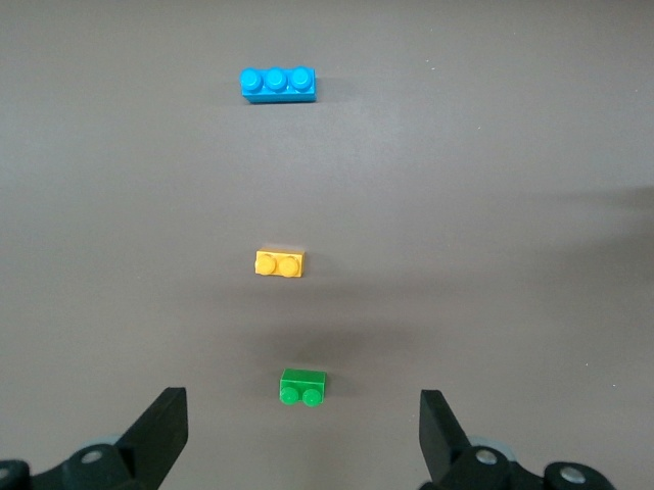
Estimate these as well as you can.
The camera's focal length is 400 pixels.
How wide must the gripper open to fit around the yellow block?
roughly 35 millimeters
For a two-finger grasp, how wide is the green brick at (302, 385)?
roughly 43 millimeters
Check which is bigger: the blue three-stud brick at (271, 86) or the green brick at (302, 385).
the blue three-stud brick
